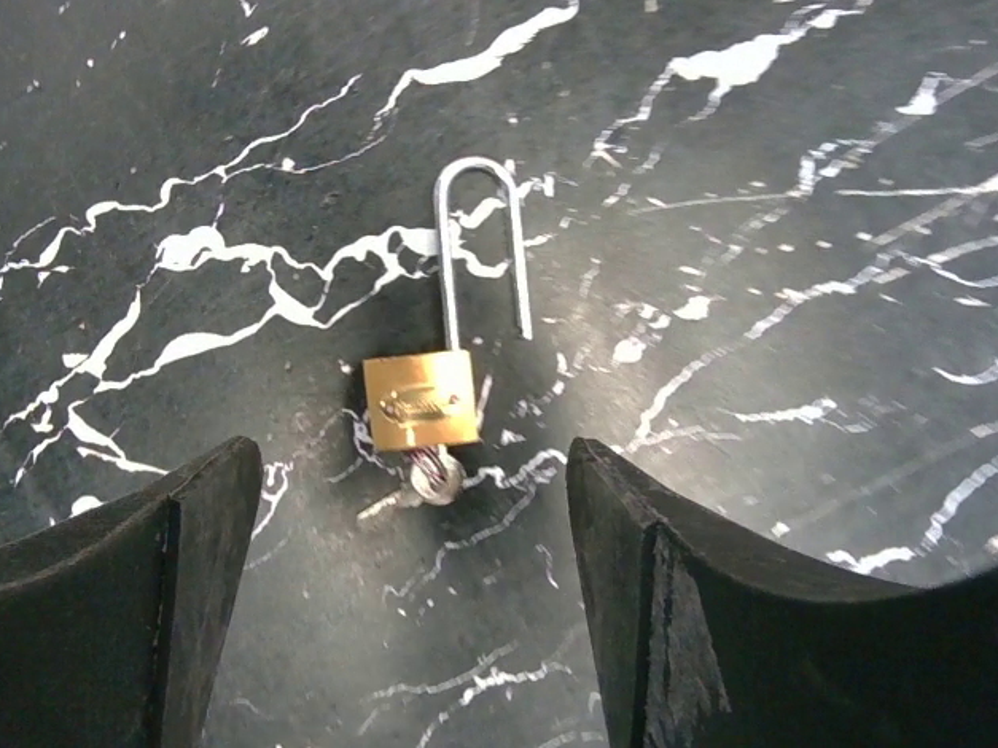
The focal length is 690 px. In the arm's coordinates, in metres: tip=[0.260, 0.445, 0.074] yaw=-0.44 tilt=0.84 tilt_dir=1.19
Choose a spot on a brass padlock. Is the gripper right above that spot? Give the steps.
Brass padlock: pixel (417, 385)
Spot straight below the gripper: (426, 430)
Error right in the image ≈ -0.003 m
Error up in the image ≈ 0.013 m
Image right, in the arm's axes = (cos(yaw), sin(yaw)) = (cos(-0.44), sin(-0.44)) = (0.905, -0.426)
Image up, in the arm's axes = (-sin(yaw), cos(yaw)) = (0.426, 0.905)
Move = error right × image right + error up × image up = -0.003 × (0.905, -0.426) + 0.013 × (0.426, 0.905) = (0.003, 0.013) m
Goal = tip + move = (0.260, 0.445) + (0.003, 0.013) = (0.263, 0.458) m
Length of the move = √(0.003² + 0.013²) = 0.013 m
Lined up (within 0.02 m)? 0.013 < 0.02, so yes
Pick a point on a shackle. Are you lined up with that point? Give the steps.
Shackle: pixel (475, 163)
Spot straight below the gripper: (426, 430)
Error right in the image ≈ 0.013 m
Error up in the image ≈ 0.075 m
Image right, in the arm's axes = (cos(yaw), sin(yaw)) = (cos(-0.44), sin(-0.44)) = (0.905, -0.426)
Image up, in the arm's axes = (-sin(yaw), cos(yaw)) = (0.426, 0.905)
Move = error right × image right + error up × image up = 0.013 × (0.905, -0.426) + 0.075 × (0.426, 0.905) = (0.044, 0.062) m
Goal = tip + move = (0.260, 0.445) + (0.044, 0.062) = (0.304, 0.507) m
Length of the move = √(0.044² + 0.062²) = 0.076 m
Lined up (within 0.02 m)? 0.076 ≥ 0.02, so no
